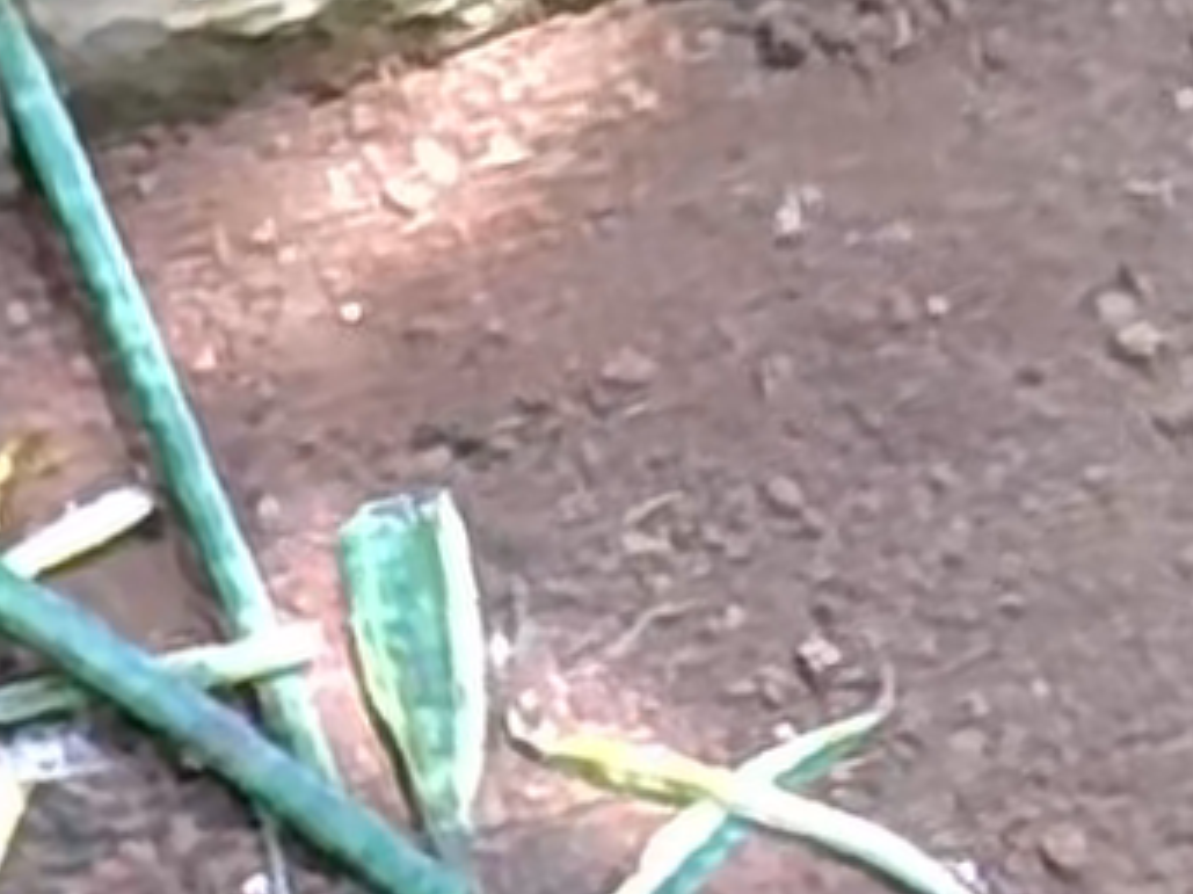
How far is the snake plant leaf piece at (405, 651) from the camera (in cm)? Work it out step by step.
Edge pixels: (397, 497), (452, 853)
Real size ≈ 12.2 cm
Size in pixels = √((452 - 397)² + (853 - 497)²) = 360 px
Focal length ≈ 2620 px
Depth = focal length · real size / size in pixels = 2620 · 12.2 / 360 = 88.8 cm
